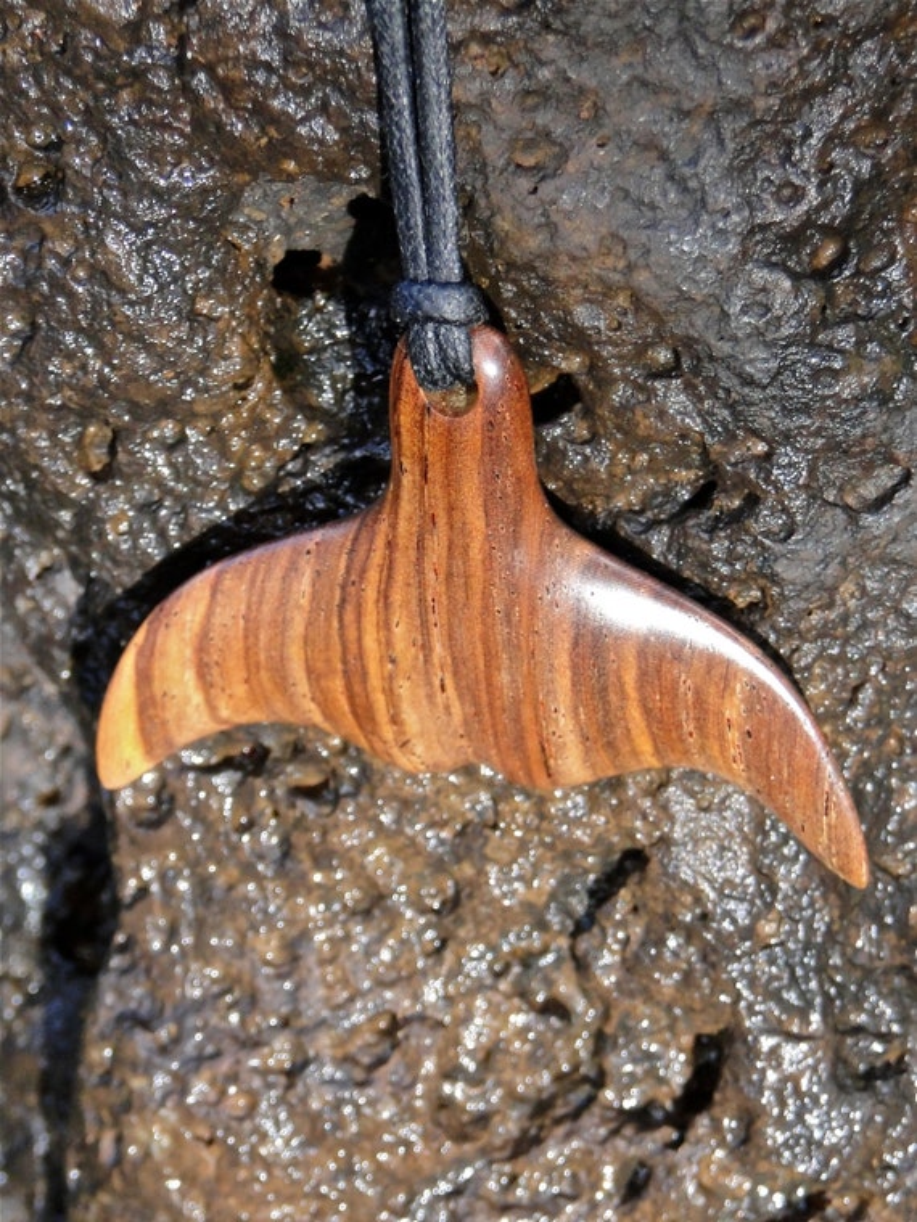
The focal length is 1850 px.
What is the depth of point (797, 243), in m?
0.11
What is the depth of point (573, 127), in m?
0.11
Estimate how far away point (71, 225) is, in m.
0.12
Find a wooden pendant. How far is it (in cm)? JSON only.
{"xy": [472, 642], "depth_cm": 11.6}
